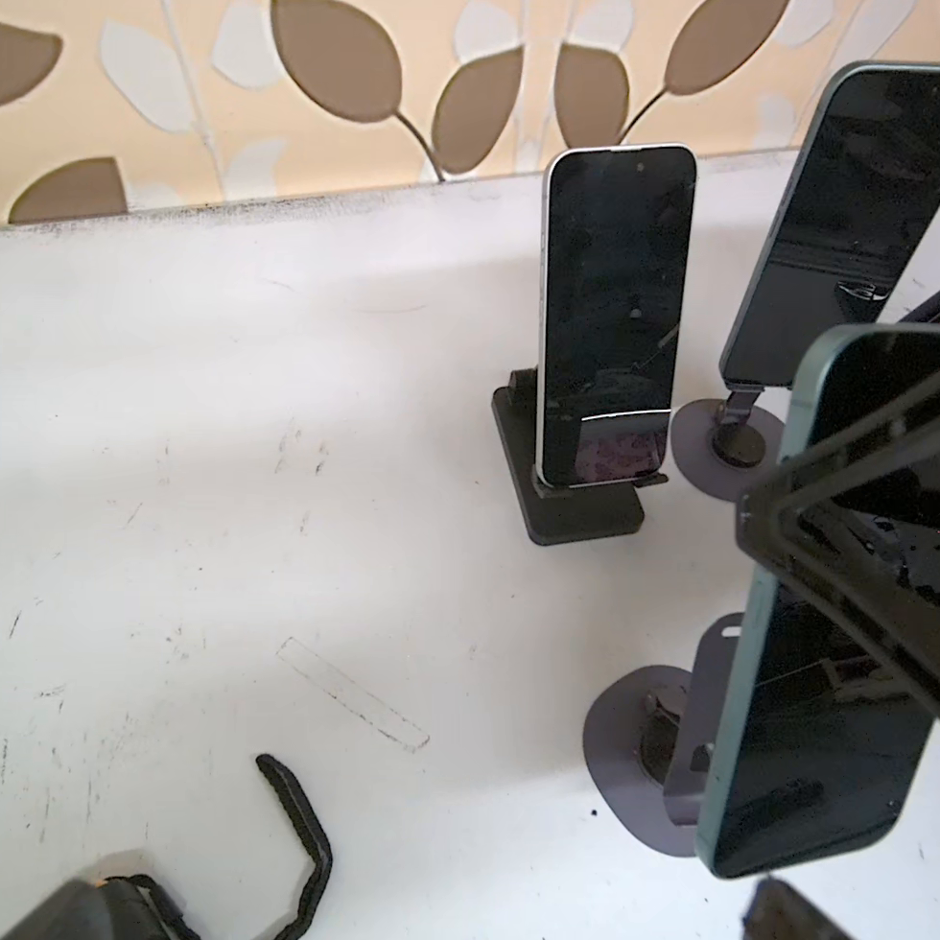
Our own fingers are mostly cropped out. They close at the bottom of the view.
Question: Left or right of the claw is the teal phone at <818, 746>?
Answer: Right, judging by the image.

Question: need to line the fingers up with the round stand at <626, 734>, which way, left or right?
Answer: Right, I think.

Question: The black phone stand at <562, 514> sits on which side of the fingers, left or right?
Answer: The black phone stand at <562, 514>? right.

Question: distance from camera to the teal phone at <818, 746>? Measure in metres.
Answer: 0.179 meters from the camera.

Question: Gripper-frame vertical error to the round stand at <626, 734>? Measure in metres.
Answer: Move 0.133 meters down.

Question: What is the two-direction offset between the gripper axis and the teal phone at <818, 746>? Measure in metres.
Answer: The gripper should go 0.110 meters right and 0.039 meters down.

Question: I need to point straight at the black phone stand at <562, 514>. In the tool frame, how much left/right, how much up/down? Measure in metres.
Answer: Go 0.081 meters right and 0.064 meters down.

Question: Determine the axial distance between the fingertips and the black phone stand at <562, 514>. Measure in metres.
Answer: 0.284 meters or so.

